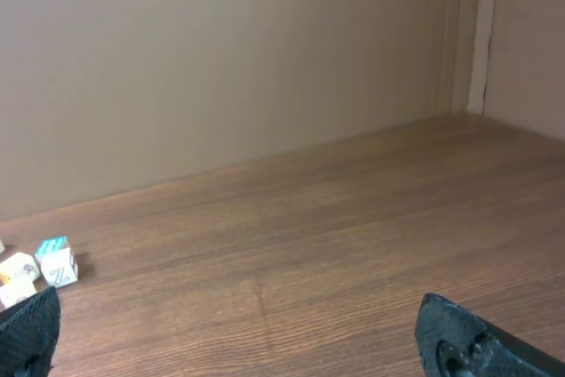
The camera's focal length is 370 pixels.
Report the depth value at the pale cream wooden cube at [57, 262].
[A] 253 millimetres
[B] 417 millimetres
B

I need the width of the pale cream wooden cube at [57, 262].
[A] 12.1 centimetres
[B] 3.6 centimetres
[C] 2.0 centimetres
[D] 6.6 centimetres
B

